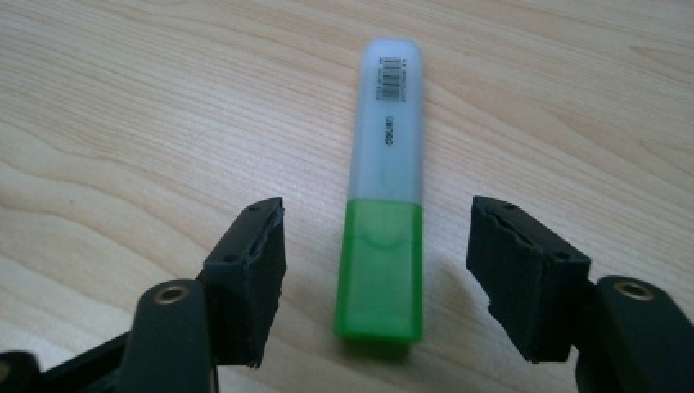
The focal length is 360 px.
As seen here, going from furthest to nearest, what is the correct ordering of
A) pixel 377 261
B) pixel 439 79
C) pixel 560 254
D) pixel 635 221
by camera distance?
1. pixel 439 79
2. pixel 635 221
3. pixel 377 261
4. pixel 560 254

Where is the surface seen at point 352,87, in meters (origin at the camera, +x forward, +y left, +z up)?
(0.154, -0.003, 0.047)

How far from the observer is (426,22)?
173 millimetres

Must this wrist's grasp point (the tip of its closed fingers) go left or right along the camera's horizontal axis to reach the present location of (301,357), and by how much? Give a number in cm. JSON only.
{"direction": "left", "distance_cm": 2.2}

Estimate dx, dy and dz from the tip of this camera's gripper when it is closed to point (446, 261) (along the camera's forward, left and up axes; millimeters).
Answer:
(5, -24, -15)

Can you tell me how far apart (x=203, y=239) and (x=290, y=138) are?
1.99 inches

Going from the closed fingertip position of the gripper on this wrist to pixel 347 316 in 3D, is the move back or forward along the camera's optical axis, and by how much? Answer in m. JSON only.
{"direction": "back", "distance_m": 0.017}

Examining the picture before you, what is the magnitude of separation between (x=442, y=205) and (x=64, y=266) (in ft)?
0.432

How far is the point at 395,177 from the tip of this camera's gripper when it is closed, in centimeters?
1.4

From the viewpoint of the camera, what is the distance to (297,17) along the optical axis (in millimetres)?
178

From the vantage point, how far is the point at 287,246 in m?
0.121

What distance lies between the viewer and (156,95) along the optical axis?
155 mm

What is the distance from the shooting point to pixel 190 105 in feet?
0.497

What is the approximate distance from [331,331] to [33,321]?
0.094 m

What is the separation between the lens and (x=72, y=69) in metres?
0.164

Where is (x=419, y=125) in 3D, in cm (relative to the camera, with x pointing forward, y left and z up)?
(12.6, -2.6, 2.5)

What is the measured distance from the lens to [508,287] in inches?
3.04

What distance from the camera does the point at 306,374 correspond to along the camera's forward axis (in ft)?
0.336

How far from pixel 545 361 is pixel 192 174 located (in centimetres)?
12.5

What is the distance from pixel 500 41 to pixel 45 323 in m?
0.208

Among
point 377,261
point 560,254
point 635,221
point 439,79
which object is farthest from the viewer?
point 439,79

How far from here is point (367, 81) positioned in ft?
0.441

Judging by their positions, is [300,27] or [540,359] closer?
[540,359]

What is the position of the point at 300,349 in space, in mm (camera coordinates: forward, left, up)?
(106, 14, -46)

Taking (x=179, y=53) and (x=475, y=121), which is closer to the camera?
(x=475, y=121)

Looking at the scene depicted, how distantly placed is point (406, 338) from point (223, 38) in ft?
0.517

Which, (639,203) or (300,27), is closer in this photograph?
(639,203)
